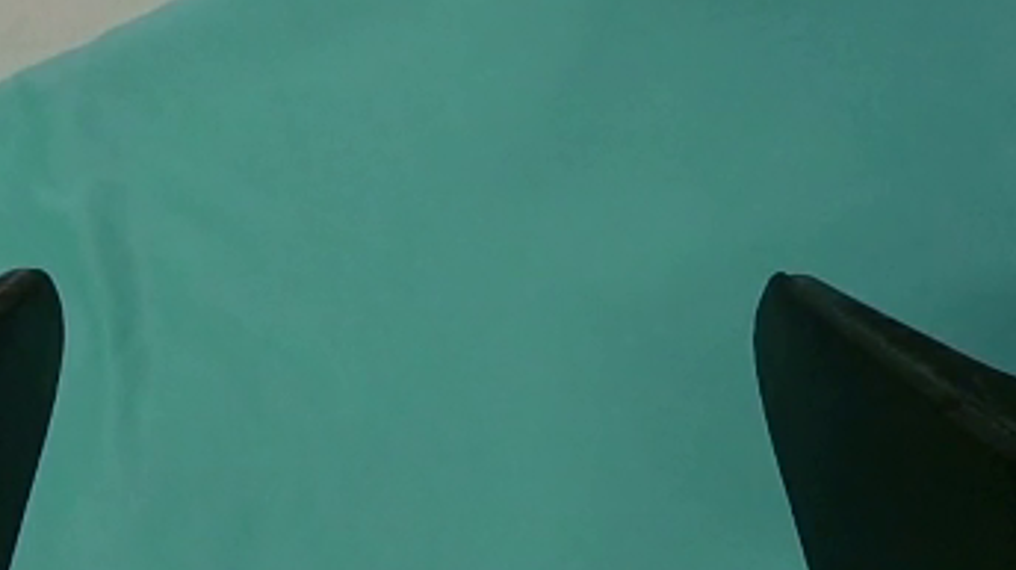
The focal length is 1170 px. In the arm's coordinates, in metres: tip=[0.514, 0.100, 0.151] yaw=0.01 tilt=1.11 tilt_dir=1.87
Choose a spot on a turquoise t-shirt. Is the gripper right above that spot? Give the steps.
Turquoise t-shirt: pixel (409, 547)
Spot straight below the gripper: (700, 296)
Gap right in the picture ≈ -0.078 m
Gap up in the picture ≈ -0.063 m
Picture right, in the arm's axes = (cos(yaw), sin(yaw)) = (cos(0.01), sin(0.01)) = (1.000, 0.010)
Picture up, in the arm's axes = (-sin(yaw), cos(yaw)) = (-0.010, 1.000)
Move = gap right × picture right + gap up × picture up = -0.078 × (1.000, 0.010) + (-0.063) × (-0.010, 1.000) = (-0.077, -0.064) m
Target = tip + move = (0.514, 0.100) + (-0.077, -0.064) = (0.437, 0.036) m
Length of the move = √((-0.077)² + (-0.064)²) = 0.100 m
Lined up (within 0.02 m)? 0.100 ≥ 0.02, so no
